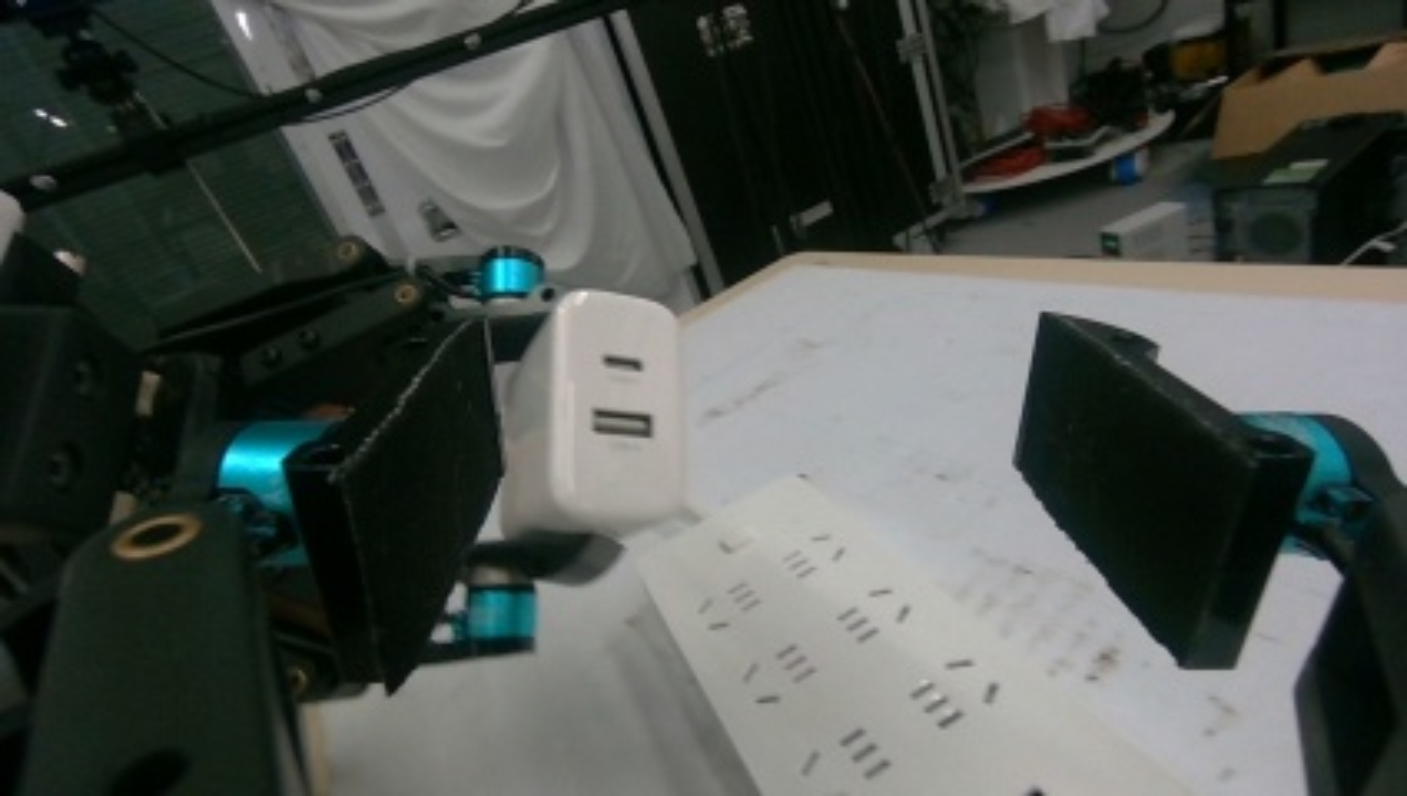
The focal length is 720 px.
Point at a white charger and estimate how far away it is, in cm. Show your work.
Location: (592, 406)
Endpoints: (592, 293), (592, 532)
Size in the image = 532 − 293 = 239 px
Real size ≈ 4.9 cm
Depth = focal length × real size ÷ size in the image = 720 × 4.9 ÷ 239 = 14.8 cm
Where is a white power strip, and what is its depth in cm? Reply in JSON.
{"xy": [871, 691], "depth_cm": 22.0}
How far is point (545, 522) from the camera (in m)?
0.138
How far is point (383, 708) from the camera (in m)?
0.340
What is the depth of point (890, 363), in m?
0.474
